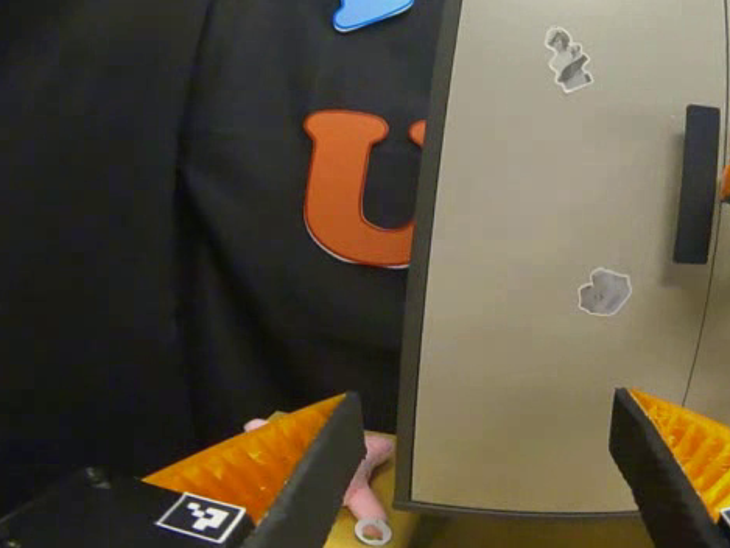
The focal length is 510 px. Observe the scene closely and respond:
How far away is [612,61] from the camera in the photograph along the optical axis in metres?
0.33

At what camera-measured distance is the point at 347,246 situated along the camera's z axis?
0.90 meters

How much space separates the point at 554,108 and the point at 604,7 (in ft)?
0.38

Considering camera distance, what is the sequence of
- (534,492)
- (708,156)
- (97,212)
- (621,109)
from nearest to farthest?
1. (708,156)
2. (621,109)
3. (534,492)
4. (97,212)

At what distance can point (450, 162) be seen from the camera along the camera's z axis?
1.257 ft

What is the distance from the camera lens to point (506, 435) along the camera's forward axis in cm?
41.8

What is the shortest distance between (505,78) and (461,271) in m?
0.18

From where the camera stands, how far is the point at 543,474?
1.374 ft

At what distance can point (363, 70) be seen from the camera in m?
0.84

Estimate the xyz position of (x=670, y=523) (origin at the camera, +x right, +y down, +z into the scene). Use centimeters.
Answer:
(5.9, 6.8, 8.3)

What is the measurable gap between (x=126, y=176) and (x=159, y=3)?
0.33m

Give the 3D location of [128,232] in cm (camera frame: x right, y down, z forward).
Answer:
(-40.3, -5.7, 77.2)

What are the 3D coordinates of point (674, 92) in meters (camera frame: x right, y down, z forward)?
(0.247, -0.163, 0.319)

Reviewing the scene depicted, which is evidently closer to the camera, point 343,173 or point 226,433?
point 343,173

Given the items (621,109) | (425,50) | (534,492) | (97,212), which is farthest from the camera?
(425,50)

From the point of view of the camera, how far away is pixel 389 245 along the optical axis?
0.88 m

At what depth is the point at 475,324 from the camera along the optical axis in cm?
40.4

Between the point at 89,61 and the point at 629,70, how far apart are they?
719 millimetres

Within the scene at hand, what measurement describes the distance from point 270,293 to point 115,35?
0.58 metres

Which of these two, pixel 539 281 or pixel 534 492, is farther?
pixel 534 492

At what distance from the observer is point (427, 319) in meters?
0.41

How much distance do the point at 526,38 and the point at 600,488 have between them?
0.48 m

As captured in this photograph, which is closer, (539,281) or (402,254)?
(539,281)
